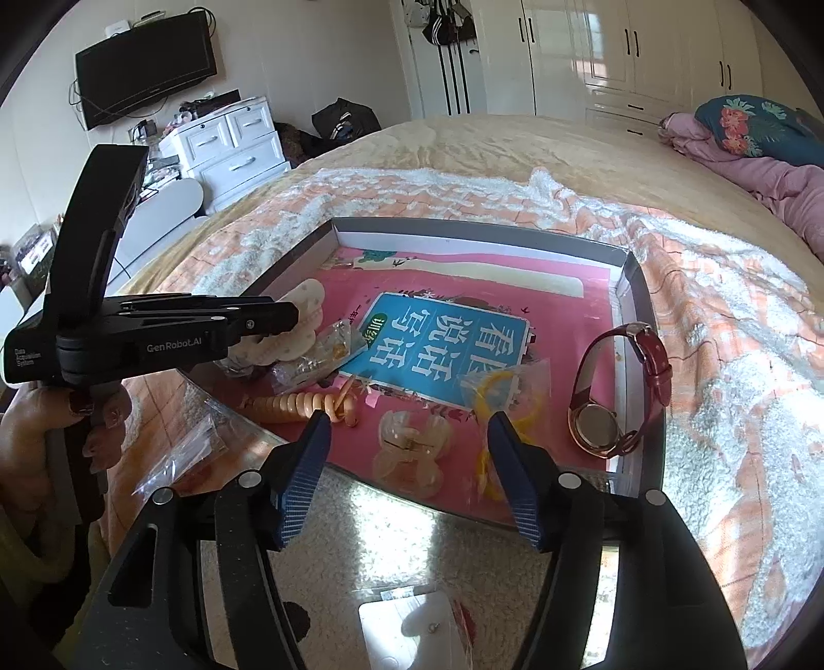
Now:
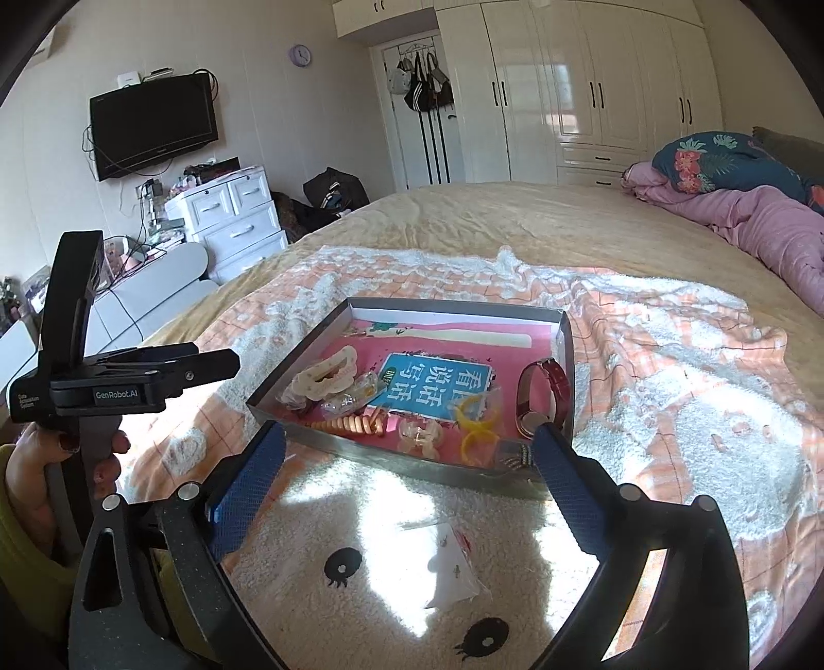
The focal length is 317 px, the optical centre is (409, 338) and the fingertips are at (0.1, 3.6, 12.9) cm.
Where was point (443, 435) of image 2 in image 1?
[450, 434]
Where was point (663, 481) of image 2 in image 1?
[749, 529]
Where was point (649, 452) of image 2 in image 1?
[739, 483]
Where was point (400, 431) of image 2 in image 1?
[379, 428]
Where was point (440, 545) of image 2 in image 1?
[428, 631]
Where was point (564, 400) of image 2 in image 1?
[661, 401]
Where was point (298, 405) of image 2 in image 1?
[241, 370]
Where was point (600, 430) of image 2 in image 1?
[682, 441]
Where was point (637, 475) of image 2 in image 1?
[724, 520]
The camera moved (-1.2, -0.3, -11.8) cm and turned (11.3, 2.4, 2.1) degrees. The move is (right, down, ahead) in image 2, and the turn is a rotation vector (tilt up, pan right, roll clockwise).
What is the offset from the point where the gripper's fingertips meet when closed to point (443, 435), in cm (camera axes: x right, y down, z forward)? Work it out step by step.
Same point in image 1: (450, 434)
Lens distortion: small
Without the rotation = (450, 434) rotated by (-11.3, -2.4, -2.1) degrees = (444, 505)
Parallax in y = 505 - 435 = 70 px
Pixels from centre = 505 - 338 = 167 px
Depth = (focal length * move down - pixels from centre * move ahead) / parallax = (317 * (-0.3) - 167 * (-11.8)) / 70 = (-95.1 - (-1970.6)) / 70 = 1875.5 / 70 = 26.8 cm
Right of the camera ≈ 2.9 cm
Down from the camera ≈ 8.4 cm
Offset = (right, down, depth) - fingertips = (2.9, 8.4, 26.8) - (0.1, 3.6, 12.9) = (2.8, 4.8, 13.9) cm
Would the fingertips close on that exact spot? no
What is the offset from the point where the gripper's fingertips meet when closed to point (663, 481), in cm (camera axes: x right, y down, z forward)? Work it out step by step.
Same point in image 1: (749, 529)
Lens distortion: too large to triangulate
Depth by eye ≈ 17.1 cm
Right of the camera ≈ 20.3 cm
Down from the camera ≈ 11.4 cm
Offset = (right, down, depth) - fingertips = (20.3, 11.4, 17.1) - (0.1, 3.6, 12.9) = (20.2, 7.8, 4.2) cm
Would the fingertips close on that exact spot? no
